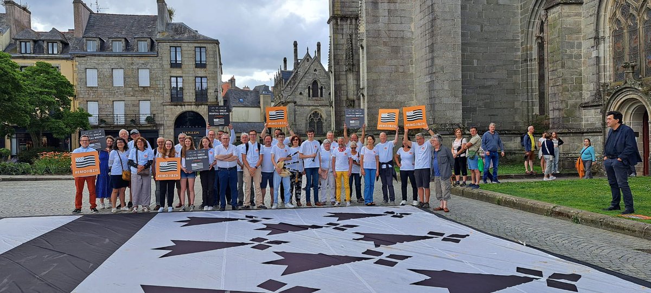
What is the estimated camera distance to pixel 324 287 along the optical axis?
187 inches

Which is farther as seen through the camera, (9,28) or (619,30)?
(9,28)

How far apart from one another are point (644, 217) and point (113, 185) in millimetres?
10064

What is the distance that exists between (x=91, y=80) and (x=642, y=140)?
41.8 meters

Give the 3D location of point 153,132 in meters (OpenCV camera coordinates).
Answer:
(-15.54, -1.22, 43.19)

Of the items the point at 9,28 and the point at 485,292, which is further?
the point at 9,28

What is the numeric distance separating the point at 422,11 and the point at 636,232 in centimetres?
1444

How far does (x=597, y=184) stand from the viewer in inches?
493

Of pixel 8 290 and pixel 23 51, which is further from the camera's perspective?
pixel 23 51

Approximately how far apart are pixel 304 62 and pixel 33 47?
30.9m

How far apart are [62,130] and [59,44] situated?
43.0 feet

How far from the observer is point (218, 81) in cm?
4572

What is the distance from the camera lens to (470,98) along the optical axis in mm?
20484

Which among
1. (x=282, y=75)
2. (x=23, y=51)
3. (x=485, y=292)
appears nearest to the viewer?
(x=485, y=292)

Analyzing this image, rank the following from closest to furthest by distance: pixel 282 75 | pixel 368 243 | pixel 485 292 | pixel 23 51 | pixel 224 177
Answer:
pixel 485 292 → pixel 368 243 → pixel 224 177 → pixel 23 51 → pixel 282 75

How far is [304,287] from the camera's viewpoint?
4762 millimetres

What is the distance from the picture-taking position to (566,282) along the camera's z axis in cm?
489

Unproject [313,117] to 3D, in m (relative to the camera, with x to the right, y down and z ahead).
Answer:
(-1.48, -3.55, 58.06)

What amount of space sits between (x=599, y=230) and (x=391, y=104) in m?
14.6

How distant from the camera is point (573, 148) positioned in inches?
665

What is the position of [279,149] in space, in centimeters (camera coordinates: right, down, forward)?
(-102, 6, 1065)

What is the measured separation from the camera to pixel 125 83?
4288 cm

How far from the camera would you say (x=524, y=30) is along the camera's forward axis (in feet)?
66.1
